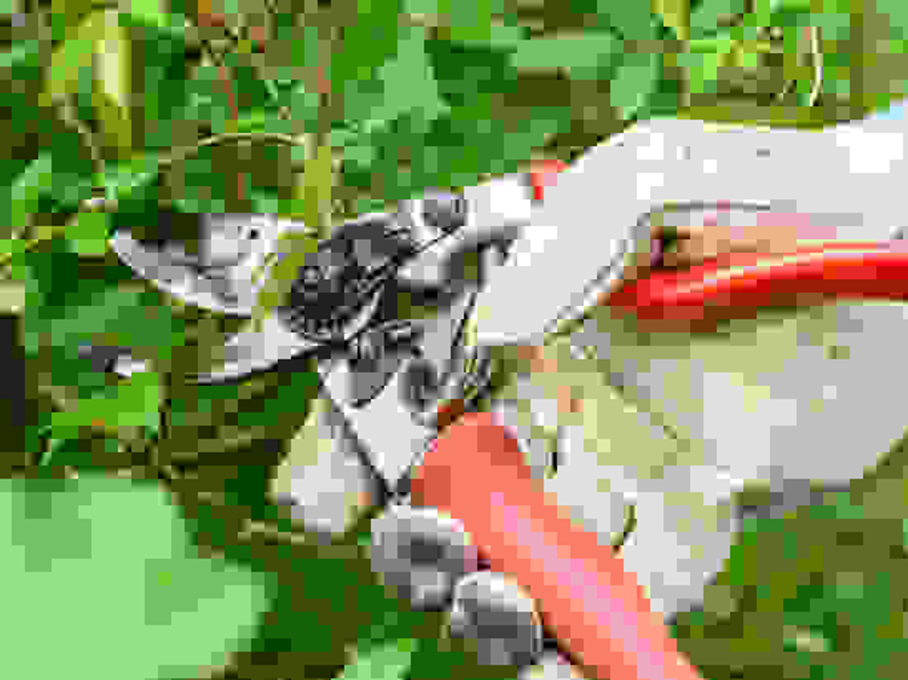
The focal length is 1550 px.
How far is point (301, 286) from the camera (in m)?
0.410
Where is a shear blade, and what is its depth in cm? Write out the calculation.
Position in the image: (210, 258)
Endpoints: (125, 263), (310, 231)
Size in pixels = √((310 − 125)² + (263 − 231)²) = 188 px
Actual size ≈ 5.1 cm
Distance from the camera = focal length × actual size / size in pixels = 1550 × 5.1 / 188 = 42.0 cm
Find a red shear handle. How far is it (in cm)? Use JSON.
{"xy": [825, 278], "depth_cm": 38.6}
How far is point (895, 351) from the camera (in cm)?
42.4
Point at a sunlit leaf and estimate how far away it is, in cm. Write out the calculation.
Position in the image: (113, 83)
Endpoints: (108, 10), (118, 152)
Size in pixels = √((118 − 108)² + (152 − 10)²) = 142 px
Actual size ≈ 4.1 cm
Distance from the camera = focal length × actual size / size in pixels = 1550 × 4.1 / 142 = 44.8 cm
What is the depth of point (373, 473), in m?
0.415
